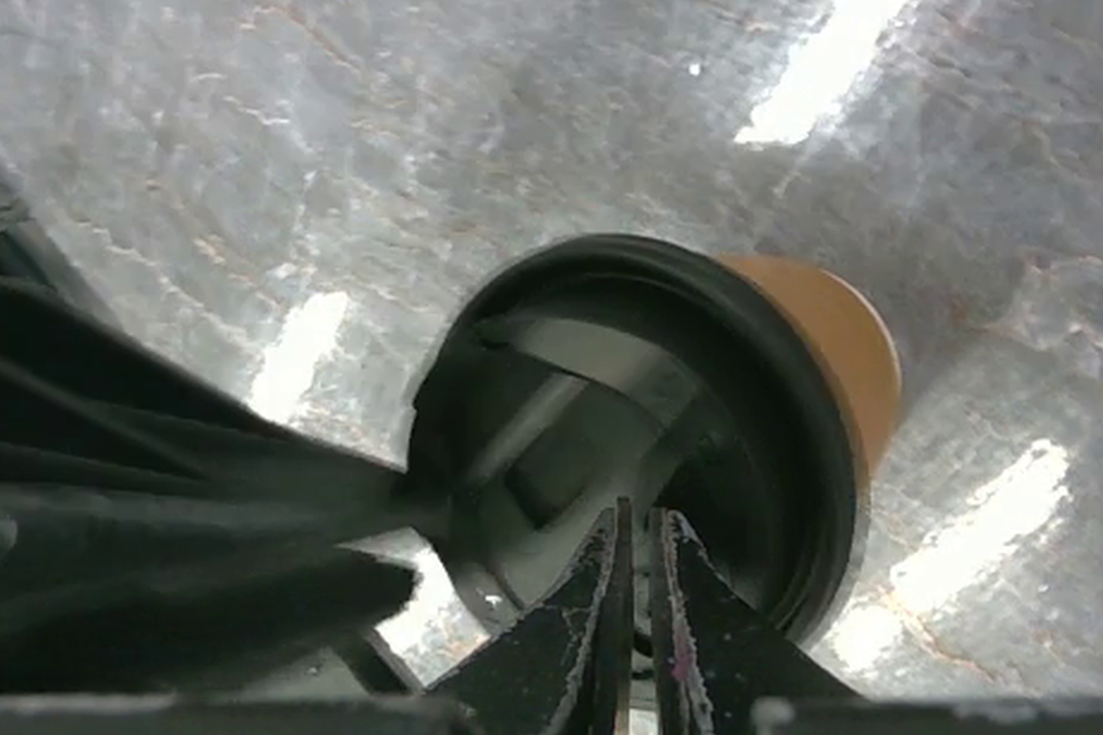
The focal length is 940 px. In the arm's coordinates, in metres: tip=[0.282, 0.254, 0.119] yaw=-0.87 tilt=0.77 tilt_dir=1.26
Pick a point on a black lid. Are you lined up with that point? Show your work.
Black lid: pixel (618, 369)
Going straight down, the gripper lands at: (641, 532)
Offset right in the image ≈ -0.005 m
Offset up in the image ≈ 0.025 m
Image right, in the arm's axes = (cos(yaw), sin(yaw)) = (cos(-0.87), sin(-0.87)) = (0.645, -0.764)
Image up, in the arm's axes = (-sin(yaw), cos(yaw)) = (0.764, 0.645)
Move = offset right * image right + offset up * image up = -0.005 * (0.645, -0.764) + 0.025 * (0.764, 0.645) = (0.016, 0.020) m
Target = tip + move = (0.282, 0.254) + (0.016, 0.020) = (0.298, 0.274) m
Length of the move = sqrt(0.016^2 + 0.020^2) = 0.026 m
Lined up (within 0.02 m)? 0.026 >= 0.02, so no
